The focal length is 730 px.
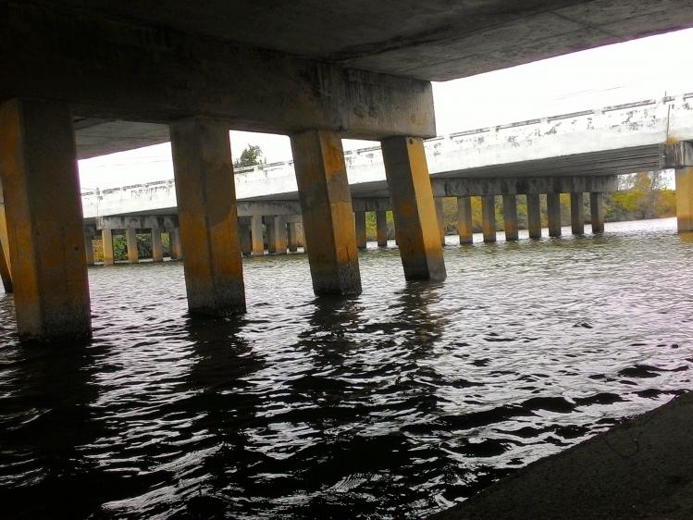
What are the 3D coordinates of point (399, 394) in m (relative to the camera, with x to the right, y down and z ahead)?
(0.43, 1.09, 5.92)

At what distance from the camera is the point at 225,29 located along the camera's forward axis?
11.3 metres

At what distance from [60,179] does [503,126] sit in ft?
80.3

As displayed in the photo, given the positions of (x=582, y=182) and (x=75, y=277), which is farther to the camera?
(x=582, y=182)

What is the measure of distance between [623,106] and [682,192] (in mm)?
6348

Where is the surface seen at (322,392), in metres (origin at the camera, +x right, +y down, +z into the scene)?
(-0.20, 1.13, 6.23)

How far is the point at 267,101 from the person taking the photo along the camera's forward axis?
12.8 metres

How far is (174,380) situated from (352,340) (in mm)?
2482

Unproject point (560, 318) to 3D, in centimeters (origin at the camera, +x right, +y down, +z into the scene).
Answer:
(277, 76, 945)

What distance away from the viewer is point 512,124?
31.3 metres

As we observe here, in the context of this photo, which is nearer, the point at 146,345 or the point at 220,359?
the point at 220,359

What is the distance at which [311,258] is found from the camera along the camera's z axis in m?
15.0

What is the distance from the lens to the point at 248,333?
33.7 ft

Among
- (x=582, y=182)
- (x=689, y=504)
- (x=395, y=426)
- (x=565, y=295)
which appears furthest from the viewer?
(x=582, y=182)

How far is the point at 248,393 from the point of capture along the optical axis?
6.40 metres

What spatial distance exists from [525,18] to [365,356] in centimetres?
699

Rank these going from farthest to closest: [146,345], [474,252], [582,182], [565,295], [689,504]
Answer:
[582,182] > [474,252] > [565,295] > [146,345] > [689,504]

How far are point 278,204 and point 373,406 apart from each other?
41.2 m

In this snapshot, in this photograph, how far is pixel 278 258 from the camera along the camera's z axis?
1616 inches

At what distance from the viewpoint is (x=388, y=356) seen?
25.1 ft

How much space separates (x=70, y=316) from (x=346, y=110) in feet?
22.4

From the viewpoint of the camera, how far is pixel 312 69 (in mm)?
13771
